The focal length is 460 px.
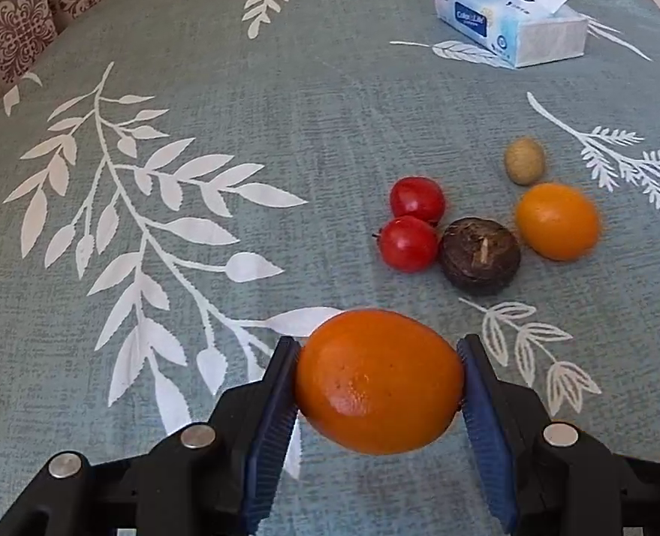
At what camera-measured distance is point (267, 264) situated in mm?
228

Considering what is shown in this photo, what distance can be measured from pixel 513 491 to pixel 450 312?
14.2cm

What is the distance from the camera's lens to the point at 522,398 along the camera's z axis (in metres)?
0.09

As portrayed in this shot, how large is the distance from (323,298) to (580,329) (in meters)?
0.12

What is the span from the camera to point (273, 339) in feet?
0.66

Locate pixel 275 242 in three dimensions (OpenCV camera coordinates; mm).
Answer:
(-28, -13, 236)

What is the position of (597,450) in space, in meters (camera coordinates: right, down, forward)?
(0.046, 0.033, 0.067)

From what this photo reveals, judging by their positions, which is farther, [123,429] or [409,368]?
[123,429]

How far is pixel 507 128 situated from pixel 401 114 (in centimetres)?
7.3

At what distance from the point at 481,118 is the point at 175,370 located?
245 mm

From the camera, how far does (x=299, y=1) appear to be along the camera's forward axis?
0.42m

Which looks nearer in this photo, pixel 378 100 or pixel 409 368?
pixel 409 368

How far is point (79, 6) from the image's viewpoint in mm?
486

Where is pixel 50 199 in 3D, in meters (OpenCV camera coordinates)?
(-0.184, -0.040, 0.261)

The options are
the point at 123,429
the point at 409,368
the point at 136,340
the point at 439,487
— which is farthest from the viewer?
the point at 136,340

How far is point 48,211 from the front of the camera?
0.836 ft

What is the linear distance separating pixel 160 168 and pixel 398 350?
0.755 ft

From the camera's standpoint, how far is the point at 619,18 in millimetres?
405

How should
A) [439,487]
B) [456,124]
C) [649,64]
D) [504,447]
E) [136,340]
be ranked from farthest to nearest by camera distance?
[649,64], [456,124], [136,340], [439,487], [504,447]

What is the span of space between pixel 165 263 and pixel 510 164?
0.20m

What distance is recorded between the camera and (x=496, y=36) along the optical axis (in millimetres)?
331

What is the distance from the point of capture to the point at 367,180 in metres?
0.26
